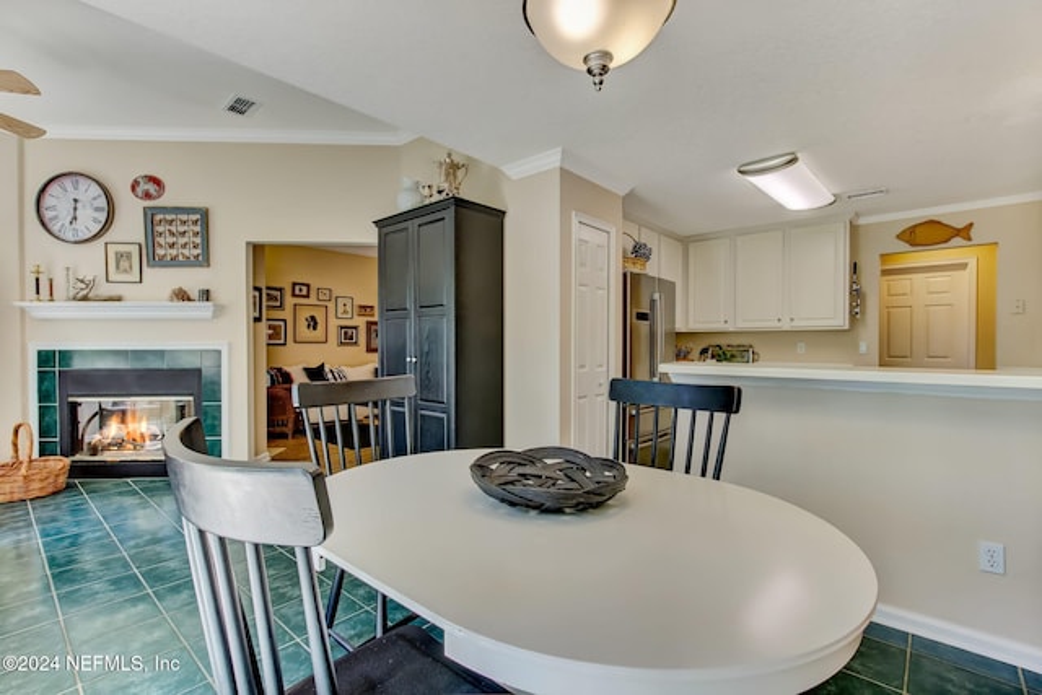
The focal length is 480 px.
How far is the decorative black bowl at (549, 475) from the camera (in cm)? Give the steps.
Opposite edges: (472, 479), (628, 479)
True span: about 37.5 cm
Span in pixels = 628 - 472 = 156 px
Distance from the camera = focal length * true span / span in pixels = 480 * 37.5 / 156 = 115.4 cm
